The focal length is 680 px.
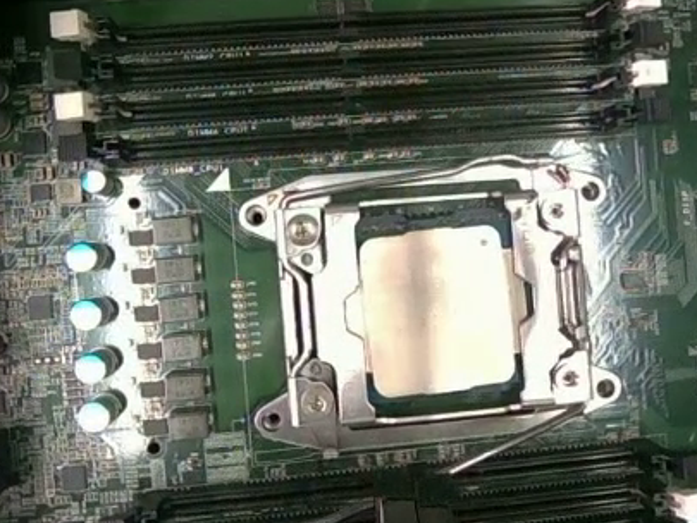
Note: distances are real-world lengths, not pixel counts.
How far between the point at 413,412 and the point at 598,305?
62mm

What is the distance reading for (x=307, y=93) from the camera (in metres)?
0.186

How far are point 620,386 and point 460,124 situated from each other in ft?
0.289

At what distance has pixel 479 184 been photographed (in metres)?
0.188

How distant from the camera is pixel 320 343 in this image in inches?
7.26

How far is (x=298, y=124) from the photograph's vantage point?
18.9 cm

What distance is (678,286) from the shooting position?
0.641 feet

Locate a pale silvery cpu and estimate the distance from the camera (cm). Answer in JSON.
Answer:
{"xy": [441, 315], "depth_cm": 18.3}

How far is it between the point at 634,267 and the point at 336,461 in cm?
10.2

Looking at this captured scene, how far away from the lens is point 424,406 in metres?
0.186

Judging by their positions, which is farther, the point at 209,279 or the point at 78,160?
the point at 209,279

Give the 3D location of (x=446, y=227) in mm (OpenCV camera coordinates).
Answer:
(27, -9, 185)

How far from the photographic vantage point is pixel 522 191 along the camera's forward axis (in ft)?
0.615

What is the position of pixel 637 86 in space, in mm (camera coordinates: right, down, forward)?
(78, -47, 179)

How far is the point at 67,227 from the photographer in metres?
0.187

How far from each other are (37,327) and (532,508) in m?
0.146

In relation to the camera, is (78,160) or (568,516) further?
(568,516)

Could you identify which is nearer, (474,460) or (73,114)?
(73,114)
